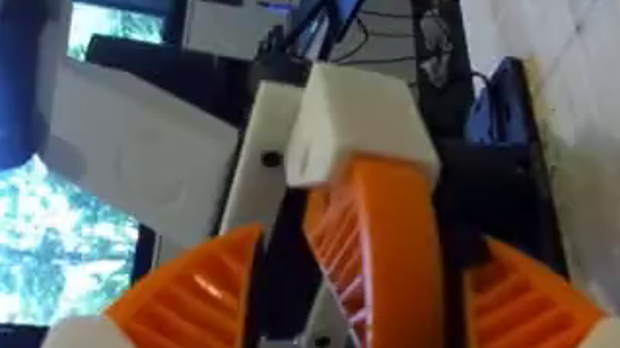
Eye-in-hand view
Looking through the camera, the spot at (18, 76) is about 297 mm away.
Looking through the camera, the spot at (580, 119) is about 415 mm away.
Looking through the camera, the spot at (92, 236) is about 3198 mm away.
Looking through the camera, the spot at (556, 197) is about 429 mm away.
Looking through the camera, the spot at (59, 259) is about 3124 mm away.
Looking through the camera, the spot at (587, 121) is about 408 mm away.
